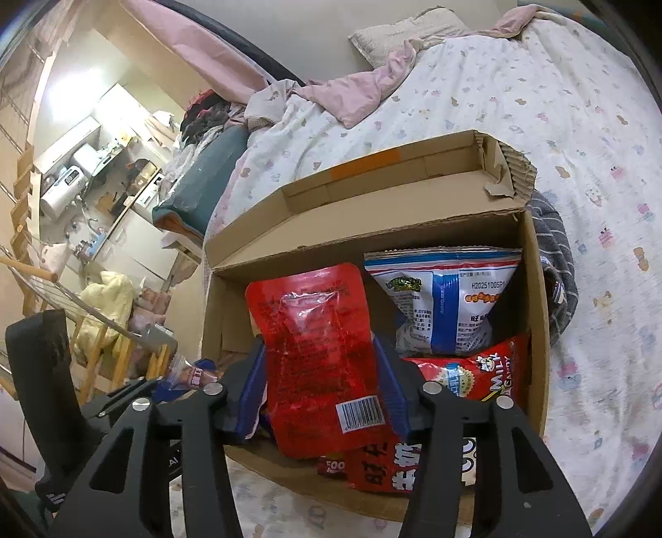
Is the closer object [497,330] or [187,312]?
[497,330]

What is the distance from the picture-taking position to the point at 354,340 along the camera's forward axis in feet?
0.378

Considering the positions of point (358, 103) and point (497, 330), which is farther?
point (358, 103)

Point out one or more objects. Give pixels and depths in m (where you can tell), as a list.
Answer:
- red foil pouch (319, 331): 0.117 m
- blue-white bag (447, 298): 0.141 m
- grey striped cloth (554, 265)
- box (538, 314): 0.094 m

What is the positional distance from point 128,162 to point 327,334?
3311 millimetres

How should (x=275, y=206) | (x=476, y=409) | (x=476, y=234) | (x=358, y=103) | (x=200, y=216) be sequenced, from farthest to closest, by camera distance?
1. (x=358, y=103)
2. (x=200, y=216)
3. (x=275, y=206)
4. (x=476, y=234)
5. (x=476, y=409)

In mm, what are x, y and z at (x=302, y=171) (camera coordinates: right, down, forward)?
(-38, -221, 510)

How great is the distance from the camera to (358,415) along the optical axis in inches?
4.27

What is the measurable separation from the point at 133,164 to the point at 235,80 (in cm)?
240.7

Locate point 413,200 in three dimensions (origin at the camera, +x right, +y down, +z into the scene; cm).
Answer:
(7.6, -6.1, 19.3)

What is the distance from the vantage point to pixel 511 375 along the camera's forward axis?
0.109 m

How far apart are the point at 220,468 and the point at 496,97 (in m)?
0.584

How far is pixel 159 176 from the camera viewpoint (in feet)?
7.574

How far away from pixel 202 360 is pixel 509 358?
0.720 feet

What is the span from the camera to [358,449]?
0.130m

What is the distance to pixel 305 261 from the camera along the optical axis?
0.201 metres

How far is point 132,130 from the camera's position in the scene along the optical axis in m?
1.930

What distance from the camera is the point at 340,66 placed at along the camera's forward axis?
103.7cm
